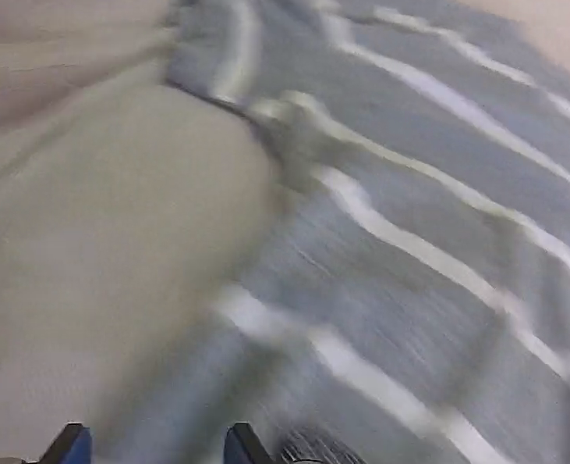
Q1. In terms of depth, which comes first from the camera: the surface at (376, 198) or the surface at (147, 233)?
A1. the surface at (147, 233)

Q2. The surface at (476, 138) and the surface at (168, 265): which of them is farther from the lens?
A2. the surface at (476, 138)

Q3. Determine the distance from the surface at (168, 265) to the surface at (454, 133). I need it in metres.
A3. 0.213 m

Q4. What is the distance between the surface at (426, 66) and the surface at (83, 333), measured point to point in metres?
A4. 0.299 m

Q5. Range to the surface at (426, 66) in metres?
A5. 0.399 m

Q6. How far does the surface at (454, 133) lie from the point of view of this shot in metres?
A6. 0.369 m

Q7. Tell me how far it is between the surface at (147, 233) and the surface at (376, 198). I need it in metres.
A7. 0.123 m

